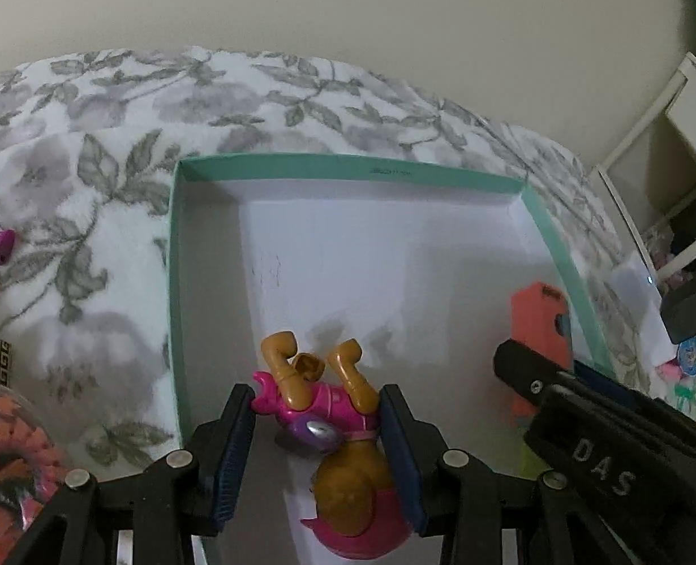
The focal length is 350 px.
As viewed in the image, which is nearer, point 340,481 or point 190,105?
point 340,481

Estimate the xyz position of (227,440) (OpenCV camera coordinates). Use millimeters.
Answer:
(-31, 41, 79)

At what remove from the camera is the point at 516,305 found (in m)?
0.160

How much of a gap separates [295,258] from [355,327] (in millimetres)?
43

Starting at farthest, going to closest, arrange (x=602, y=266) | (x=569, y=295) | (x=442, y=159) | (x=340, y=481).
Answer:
1. (x=602, y=266)
2. (x=442, y=159)
3. (x=569, y=295)
4. (x=340, y=481)

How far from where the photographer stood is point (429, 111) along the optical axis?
0.288m

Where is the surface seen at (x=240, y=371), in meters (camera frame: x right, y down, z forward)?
(-0.042, 0.035, 0.130)

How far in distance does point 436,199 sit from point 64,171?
0.232 meters

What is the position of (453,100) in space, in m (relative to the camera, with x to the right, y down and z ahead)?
(0.114, -0.191, 0.319)

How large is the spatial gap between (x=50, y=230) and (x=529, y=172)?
381 mm

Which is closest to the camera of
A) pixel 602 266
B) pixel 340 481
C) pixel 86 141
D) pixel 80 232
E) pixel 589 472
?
pixel 589 472

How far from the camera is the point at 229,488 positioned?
70 millimetres

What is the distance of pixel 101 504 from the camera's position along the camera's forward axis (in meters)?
0.052

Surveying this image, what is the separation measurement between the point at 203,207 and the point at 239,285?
0.154 ft

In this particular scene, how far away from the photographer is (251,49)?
0.913ft

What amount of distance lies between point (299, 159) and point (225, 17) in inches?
9.02

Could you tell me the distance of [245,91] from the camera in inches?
8.81

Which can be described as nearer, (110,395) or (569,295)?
(110,395)

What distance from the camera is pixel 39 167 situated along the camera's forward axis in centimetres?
14.2

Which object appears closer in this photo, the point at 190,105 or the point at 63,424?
the point at 63,424

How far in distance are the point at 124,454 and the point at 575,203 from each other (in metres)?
0.424

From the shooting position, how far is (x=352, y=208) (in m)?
0.191

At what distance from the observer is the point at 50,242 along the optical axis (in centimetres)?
12.7
